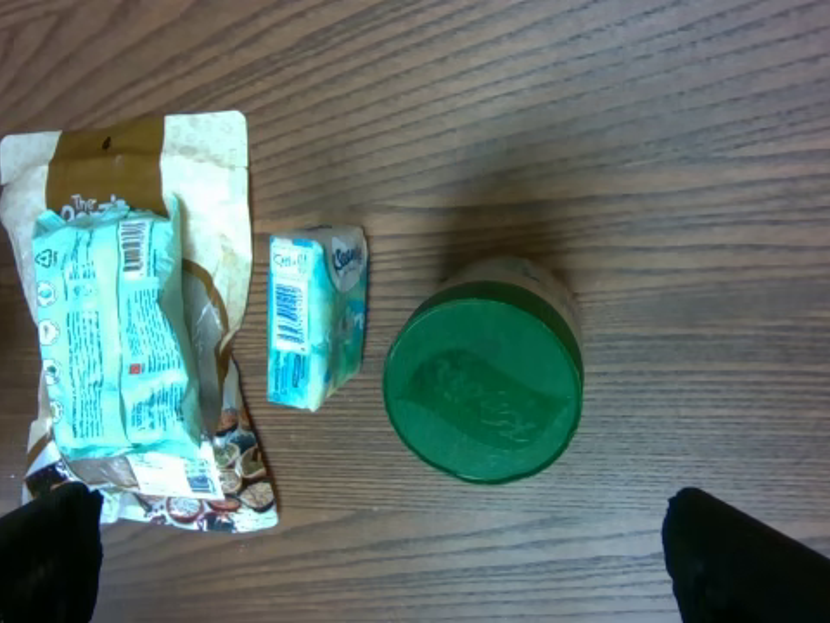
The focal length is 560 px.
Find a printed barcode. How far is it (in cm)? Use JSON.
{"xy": [134, 227], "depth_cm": 26.7}
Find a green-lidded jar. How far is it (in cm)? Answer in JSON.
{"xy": [483, 362], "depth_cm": 17.9}
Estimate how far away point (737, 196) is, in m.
0.220
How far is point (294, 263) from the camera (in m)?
0.223
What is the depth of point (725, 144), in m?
0.217
